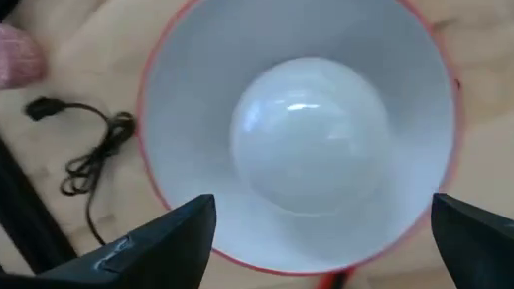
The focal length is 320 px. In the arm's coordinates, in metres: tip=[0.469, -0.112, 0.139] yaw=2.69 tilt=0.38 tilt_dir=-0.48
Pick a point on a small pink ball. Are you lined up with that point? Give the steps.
Small pink ball: at (6, 54)
Spot straight below the gripper: (329, 197)
Error right in the picture ≈ -0.351 m
Error up in the picture ≈ 0.038 m
Picture right, in the arm's axes = (cos(yaw), sin(yaw)) = (cos(2.69), sin(2.69)) = (-0.900, 0.436)
Picture up, in the arm's axes = (-sin(yaw), cos(yaw)) = (-0.436, -0.900)
Move = error right * picture right + error up * picture up = -0.351 * (-0.900, 0.436) + 0.038 * (-0.436, -0.900) = (0.299, -0.187) m
New position = tip + move = (0.469, -0.112) + (0.299, -0.187) = (0.768, -0.299) m
Distance to move = sqrt(0.299^2 + (-0.187)^2) = 0.353 m
Lined up (within 0.02 m)? 0.353 >= 0.02, so no
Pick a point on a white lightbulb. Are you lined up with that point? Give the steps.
White lightbulb: at (308, 135)
Spot straight below the gripper: (329, 197)
Error right in the picture ≈ -0.008 m
Error up in the picture ≈ 0.023 m
Picture right, in the arm's axes = (cos(yaw), sin(yaw)) = (cos(2.69), sin(2.69)) = (-0.900, 0.436)
Picture up, in the arm's axes = (-sin(yaw), cos(yaw)) = (-0.436, -0.900)
Move = error right * picture right + error up * picture up = -0.008 * (-0.900, 0.436) + 0.023 * (-0.436, -0.900) = (-0.003, -0.024) m
New position = tip + move = (0.469, -0.112) + (-0.003, -0.024) = (0.466, -0.136) m
Distance to move = sqrt((-0.003)^2 + (-0.024)^2) = 0.024 m
Lined up (within 0.02 m)? 0.024 >= 0.02, so no
